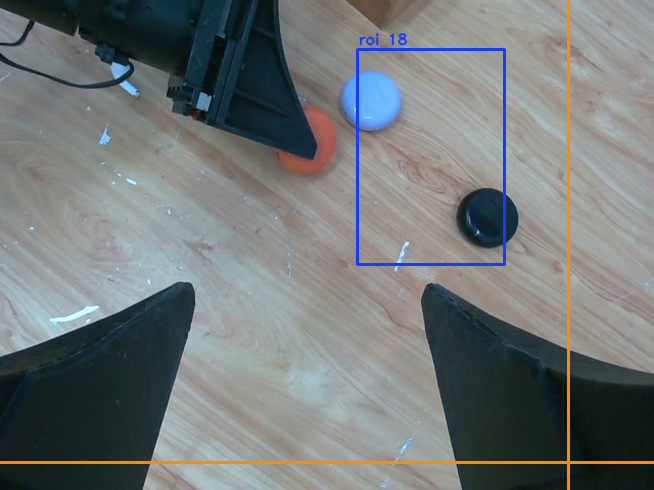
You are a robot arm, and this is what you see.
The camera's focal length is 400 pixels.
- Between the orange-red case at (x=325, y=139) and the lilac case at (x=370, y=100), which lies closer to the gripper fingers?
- The orange-red case
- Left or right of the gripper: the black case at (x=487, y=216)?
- Right
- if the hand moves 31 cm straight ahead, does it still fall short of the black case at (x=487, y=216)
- No
